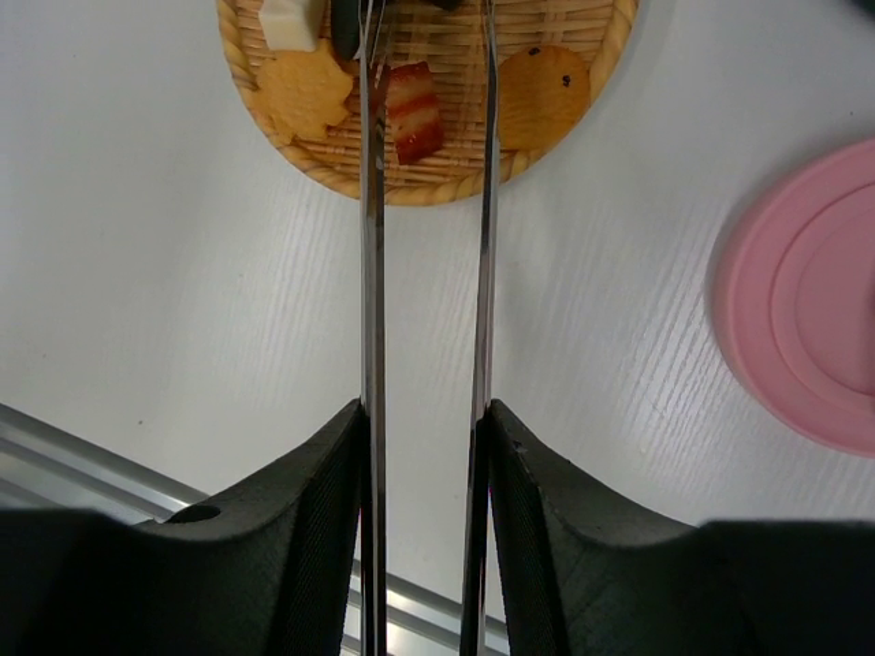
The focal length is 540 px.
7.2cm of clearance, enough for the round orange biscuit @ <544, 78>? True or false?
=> True.
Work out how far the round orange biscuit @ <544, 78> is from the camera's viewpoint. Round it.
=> Around 20cm.
